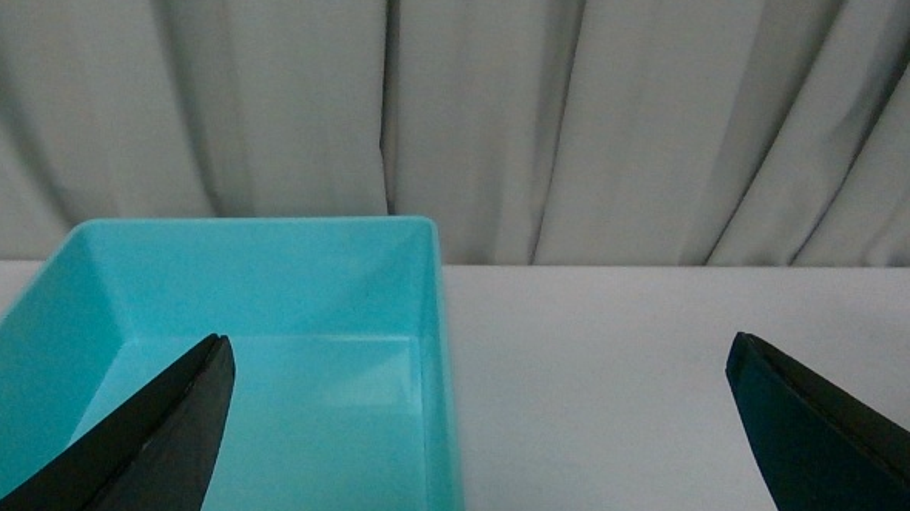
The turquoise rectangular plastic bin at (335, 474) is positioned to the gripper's left.
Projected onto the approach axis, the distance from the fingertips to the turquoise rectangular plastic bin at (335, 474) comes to 15.7 cm.
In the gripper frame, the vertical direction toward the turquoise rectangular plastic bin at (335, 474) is down.
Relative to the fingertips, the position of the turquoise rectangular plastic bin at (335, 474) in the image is lower.
